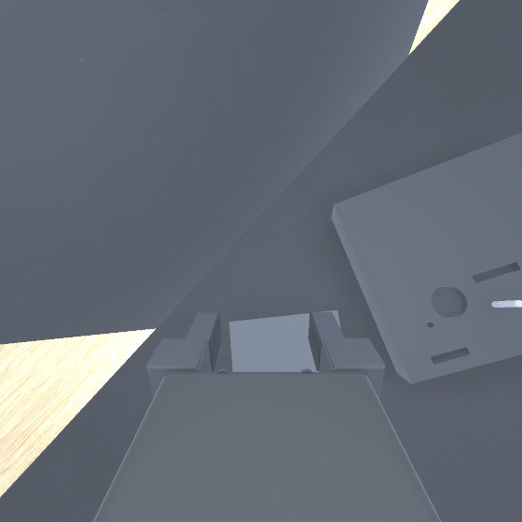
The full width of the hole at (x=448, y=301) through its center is 24 millimeters.
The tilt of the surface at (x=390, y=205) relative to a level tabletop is 0°.
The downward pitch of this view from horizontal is 73°.
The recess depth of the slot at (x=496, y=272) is 8 millimeters.
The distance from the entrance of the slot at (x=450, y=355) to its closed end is 9 millimeters.
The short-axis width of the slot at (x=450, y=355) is 5 millimeters.
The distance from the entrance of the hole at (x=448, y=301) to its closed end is 8 millimeters.
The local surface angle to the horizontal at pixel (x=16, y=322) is 90°.
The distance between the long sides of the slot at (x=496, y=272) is 6 millimeters.
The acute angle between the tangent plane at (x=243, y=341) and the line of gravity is 90°.
